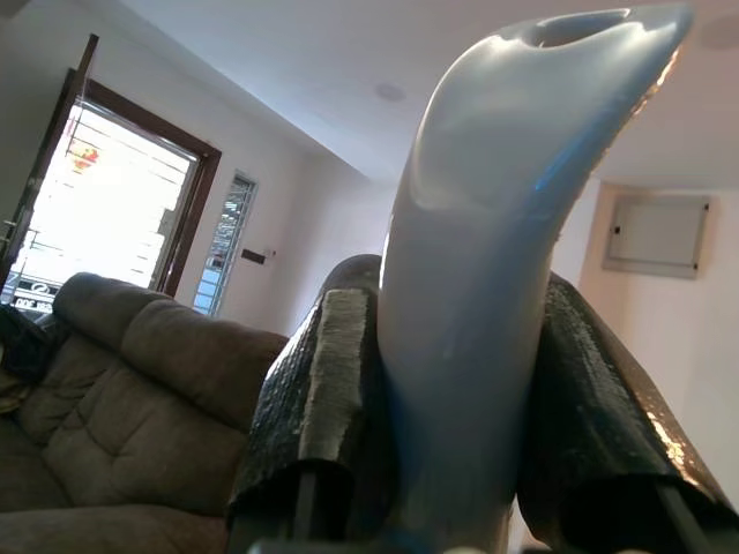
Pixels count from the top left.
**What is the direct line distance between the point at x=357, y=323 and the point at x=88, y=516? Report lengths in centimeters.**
Best guess: 104.1 cm.

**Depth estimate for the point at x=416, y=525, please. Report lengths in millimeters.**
Looks like 67 mm.

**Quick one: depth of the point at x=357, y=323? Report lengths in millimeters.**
Roughly 64 mm from the viewpoint.

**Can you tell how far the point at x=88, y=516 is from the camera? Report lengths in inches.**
Close to 33.6 in.

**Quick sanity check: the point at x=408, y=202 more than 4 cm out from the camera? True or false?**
True.

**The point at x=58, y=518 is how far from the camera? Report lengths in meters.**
0.840 m, roughly.

